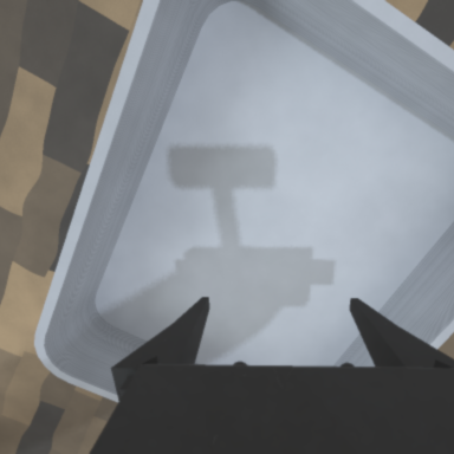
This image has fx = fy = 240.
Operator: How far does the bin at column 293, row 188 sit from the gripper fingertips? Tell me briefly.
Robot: 9.3 cm.
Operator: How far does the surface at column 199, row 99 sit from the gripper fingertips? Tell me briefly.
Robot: 15.2 cm.
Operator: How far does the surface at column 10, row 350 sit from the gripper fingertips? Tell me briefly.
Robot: 30.7 cm.
